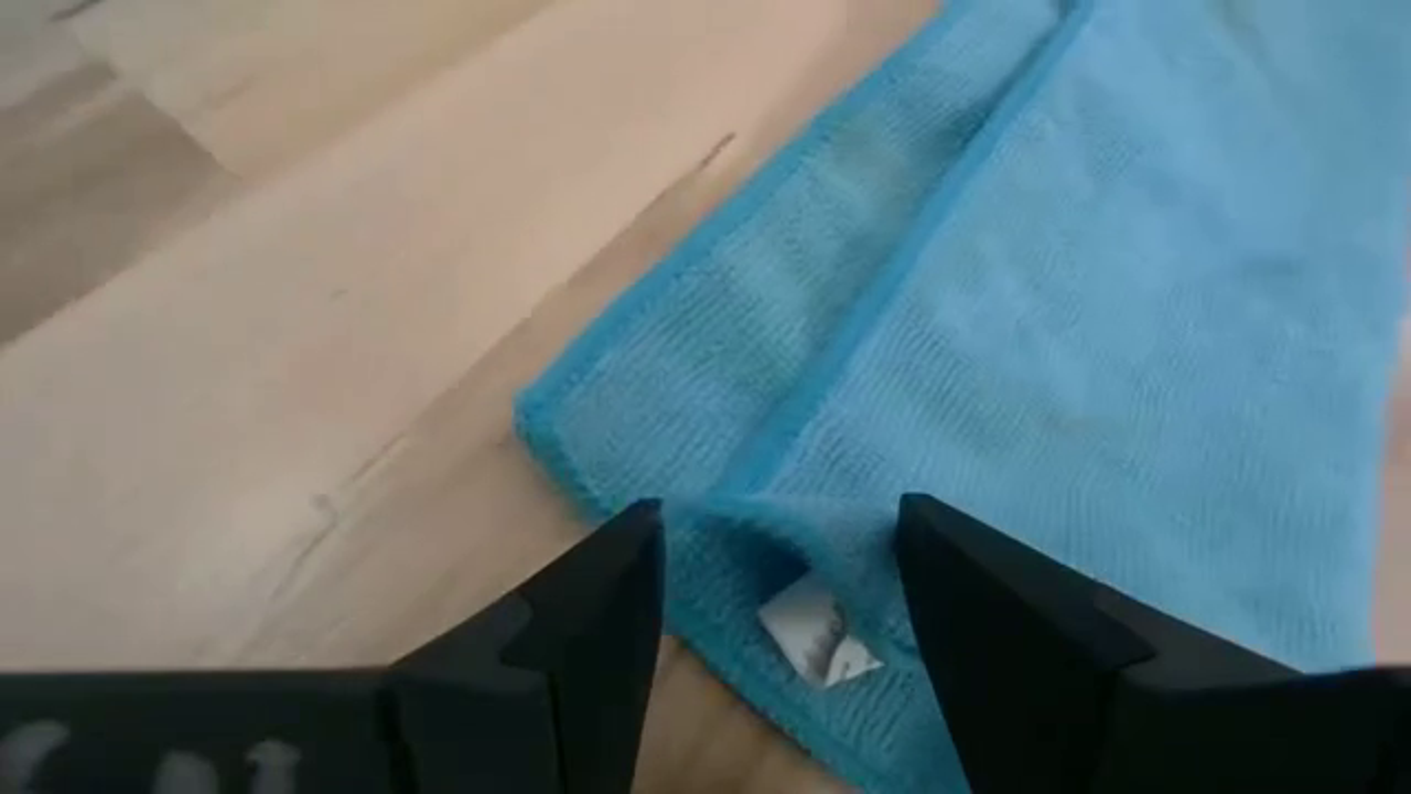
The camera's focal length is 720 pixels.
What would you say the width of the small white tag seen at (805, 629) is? Maybe 1.1 cm.
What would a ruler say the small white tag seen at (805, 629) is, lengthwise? Approximately 1.8 cm.
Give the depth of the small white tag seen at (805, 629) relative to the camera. Roughly 11.7 cm from the viewpoint.
